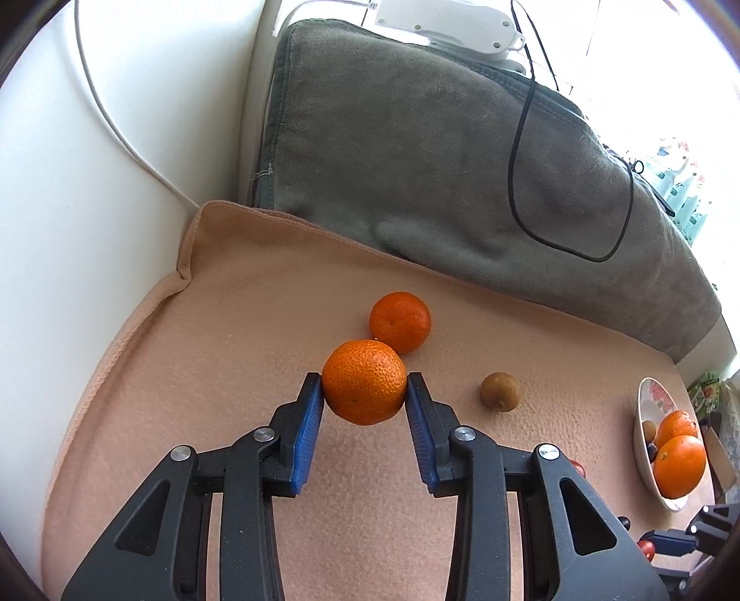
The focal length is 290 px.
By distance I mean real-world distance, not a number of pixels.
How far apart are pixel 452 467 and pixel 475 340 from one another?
16.7cm

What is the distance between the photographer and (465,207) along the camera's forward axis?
0.706 ft

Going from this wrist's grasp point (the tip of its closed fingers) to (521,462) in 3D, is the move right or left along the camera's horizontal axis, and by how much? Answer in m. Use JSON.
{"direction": "right", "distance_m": 0.047}

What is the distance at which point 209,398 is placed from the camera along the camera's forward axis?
0.439ft

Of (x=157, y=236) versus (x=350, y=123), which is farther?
(x=350, y=123)

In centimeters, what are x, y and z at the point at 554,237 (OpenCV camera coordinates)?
(17.1, -6.3, 21.0)

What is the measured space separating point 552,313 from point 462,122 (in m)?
0.216

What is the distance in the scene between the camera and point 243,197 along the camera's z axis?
0.223 metres

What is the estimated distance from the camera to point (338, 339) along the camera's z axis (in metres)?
0.188

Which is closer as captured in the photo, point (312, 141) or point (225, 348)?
point (225, 348)

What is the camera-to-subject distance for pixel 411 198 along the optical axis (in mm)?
225

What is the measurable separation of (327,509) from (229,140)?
264mm

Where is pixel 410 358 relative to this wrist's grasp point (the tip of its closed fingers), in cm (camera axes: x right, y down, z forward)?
(3.2, 0.0, 6.4)

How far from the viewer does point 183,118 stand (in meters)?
0.121

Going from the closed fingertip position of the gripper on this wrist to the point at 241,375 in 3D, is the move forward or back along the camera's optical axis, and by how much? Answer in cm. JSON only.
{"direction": "forward", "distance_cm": 2.0}

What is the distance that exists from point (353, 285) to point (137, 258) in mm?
161

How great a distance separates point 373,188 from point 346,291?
3.55 inches

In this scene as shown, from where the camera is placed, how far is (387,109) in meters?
0.176

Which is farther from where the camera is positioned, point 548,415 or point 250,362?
point 548,415

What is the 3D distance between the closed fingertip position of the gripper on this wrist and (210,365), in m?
0.092

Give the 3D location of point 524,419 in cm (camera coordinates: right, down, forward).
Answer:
(11.9, 8.3, 17.6)

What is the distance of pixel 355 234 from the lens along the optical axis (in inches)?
9.63

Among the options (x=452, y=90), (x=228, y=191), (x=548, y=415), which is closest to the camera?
(x=452, y=90)

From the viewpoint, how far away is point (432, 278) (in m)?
0.251

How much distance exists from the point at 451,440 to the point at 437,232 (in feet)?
0.645

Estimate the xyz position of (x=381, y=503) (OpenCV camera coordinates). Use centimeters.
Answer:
(0.8, 9.9, 11.9)

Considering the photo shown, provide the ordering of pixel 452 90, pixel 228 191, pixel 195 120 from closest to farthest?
pixel 195 120, pixel 452 90, pixel 228 191
